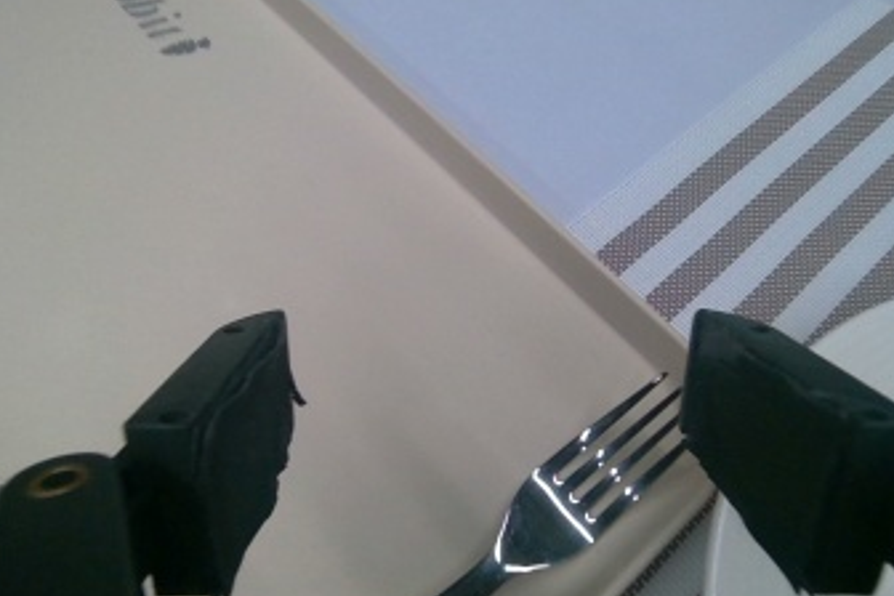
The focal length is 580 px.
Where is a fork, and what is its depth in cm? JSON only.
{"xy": [576, 496], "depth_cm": 16.7}
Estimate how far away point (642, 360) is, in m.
0.186
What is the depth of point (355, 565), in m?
0.158
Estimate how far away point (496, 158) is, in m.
0.226
